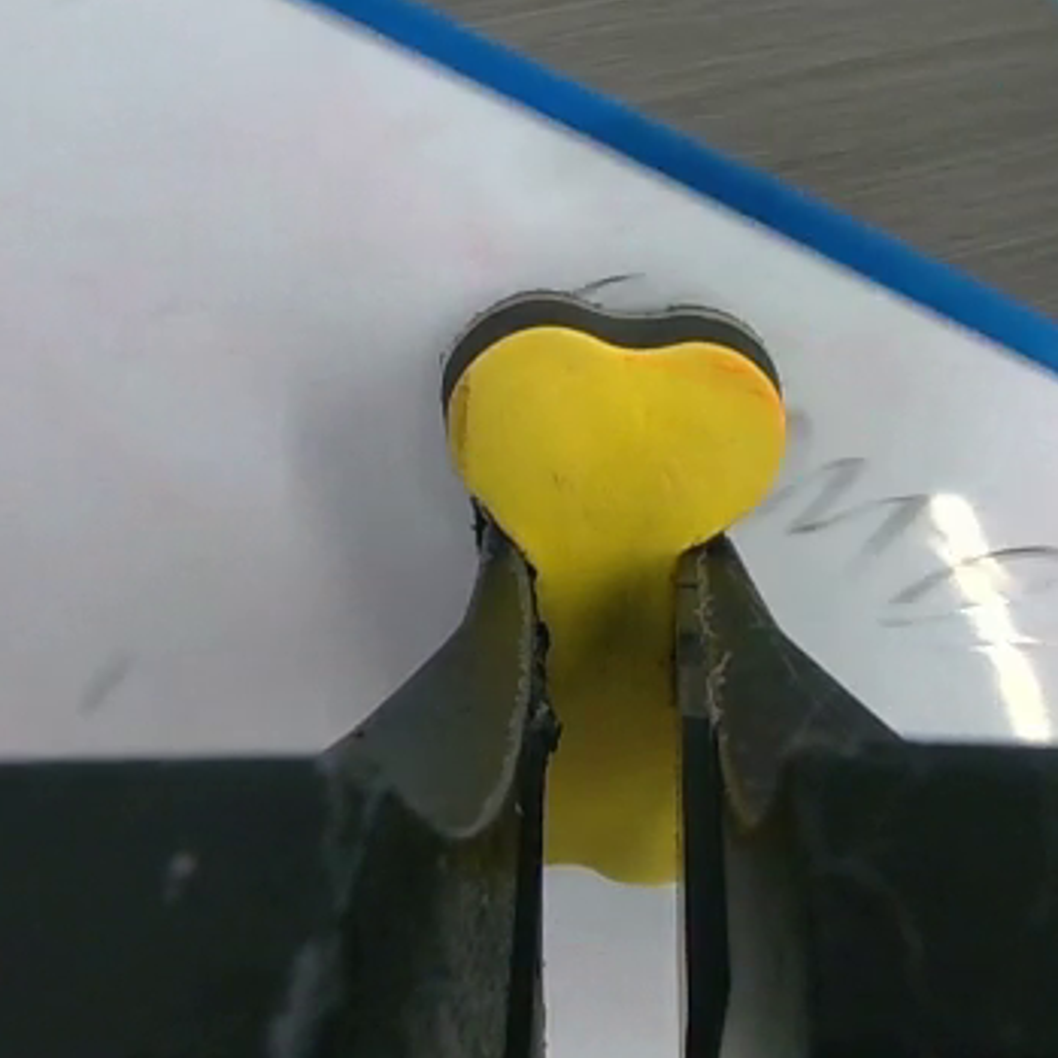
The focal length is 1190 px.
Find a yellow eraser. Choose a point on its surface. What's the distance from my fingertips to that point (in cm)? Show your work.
Where the fingertips would meet: pixel (634, 562), depth ~ 14.9 cm
Yellow eraser: pixel (613, 438), depth ~ 12.5 cm
Forward = object depth - fingertip depth = 12.5 - 14.9 = -2.4 cm
Right of the fingertips ~ -0.2 cm
Down from the fingertips ~ -1.6 cm
Distance = sqrt(forward**2 + right**2 + down**2) = sqrt((-2.4)**2 + (-0.2)**2 + (-1.6)**2) = 2.9 cm
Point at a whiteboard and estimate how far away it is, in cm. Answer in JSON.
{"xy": [7, 529], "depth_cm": 14.6}
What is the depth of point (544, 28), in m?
0.319
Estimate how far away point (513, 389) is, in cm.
12.3
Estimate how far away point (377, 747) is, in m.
0.083
